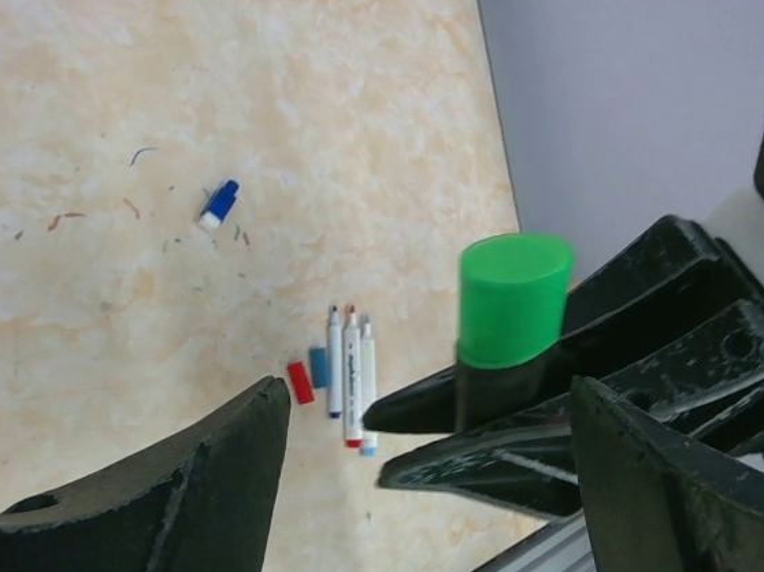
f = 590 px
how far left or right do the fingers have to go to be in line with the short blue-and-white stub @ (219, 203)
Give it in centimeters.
Approximately 14.3 centimeters left.

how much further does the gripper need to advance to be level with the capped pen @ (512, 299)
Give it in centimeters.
0.8 centimeters more.

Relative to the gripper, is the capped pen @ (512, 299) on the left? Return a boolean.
False

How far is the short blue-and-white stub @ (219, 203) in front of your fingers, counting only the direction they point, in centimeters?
23.7 centimeters from the fingertips.

